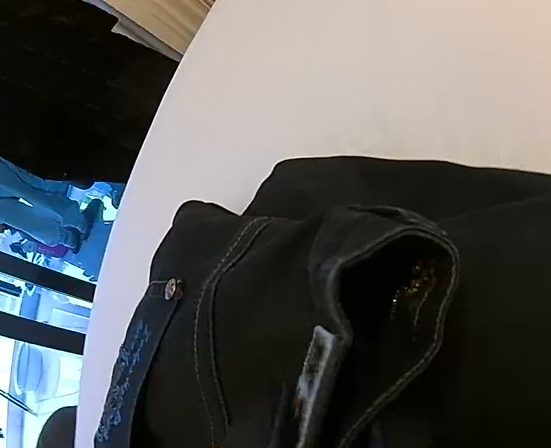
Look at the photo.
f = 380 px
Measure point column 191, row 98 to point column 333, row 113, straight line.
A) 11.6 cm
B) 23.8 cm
B
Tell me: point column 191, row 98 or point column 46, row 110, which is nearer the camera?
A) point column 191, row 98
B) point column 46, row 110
A
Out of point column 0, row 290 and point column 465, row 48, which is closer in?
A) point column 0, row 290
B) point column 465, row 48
B
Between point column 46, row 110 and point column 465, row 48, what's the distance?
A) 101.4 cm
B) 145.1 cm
A
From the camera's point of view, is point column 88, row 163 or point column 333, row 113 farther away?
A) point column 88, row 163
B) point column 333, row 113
A
